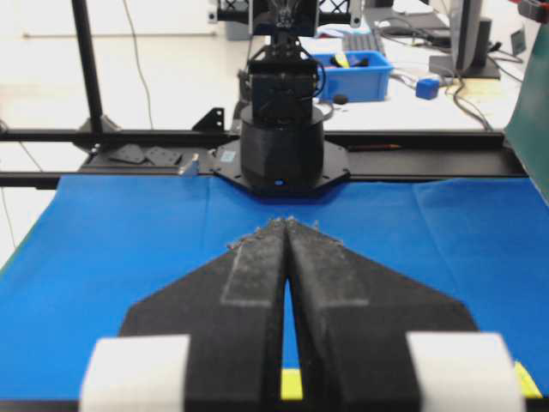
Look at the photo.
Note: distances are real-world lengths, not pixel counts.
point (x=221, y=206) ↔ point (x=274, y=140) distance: 11.2 centimetres
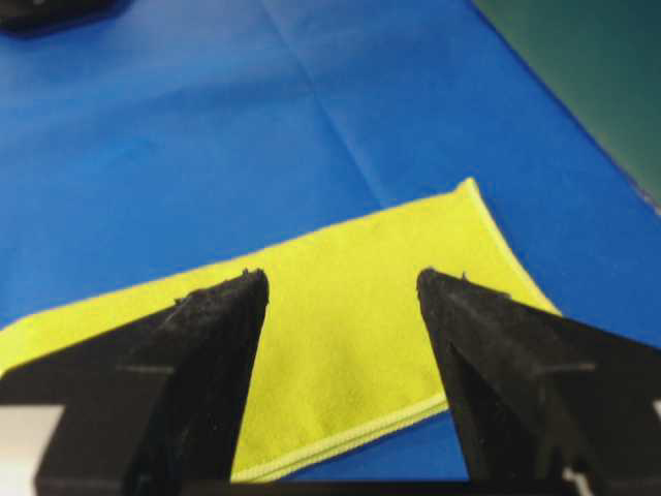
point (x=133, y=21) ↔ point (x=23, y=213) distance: 23.5 centimetres
